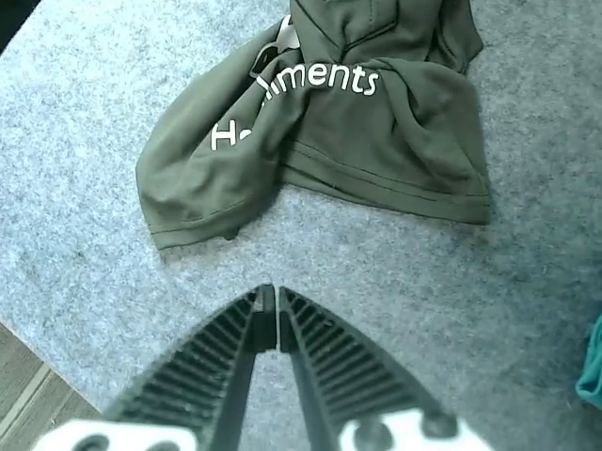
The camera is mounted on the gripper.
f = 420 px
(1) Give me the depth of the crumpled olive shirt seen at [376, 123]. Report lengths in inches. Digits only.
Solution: 10.5
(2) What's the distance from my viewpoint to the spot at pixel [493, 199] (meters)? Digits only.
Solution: 0.277
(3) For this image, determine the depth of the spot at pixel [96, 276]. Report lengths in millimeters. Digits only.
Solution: 314
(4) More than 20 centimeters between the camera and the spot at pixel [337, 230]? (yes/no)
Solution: Yes
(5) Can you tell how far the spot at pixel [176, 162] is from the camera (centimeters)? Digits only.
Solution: 29.0
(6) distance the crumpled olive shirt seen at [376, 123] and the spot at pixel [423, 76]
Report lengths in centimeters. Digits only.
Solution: 3.9
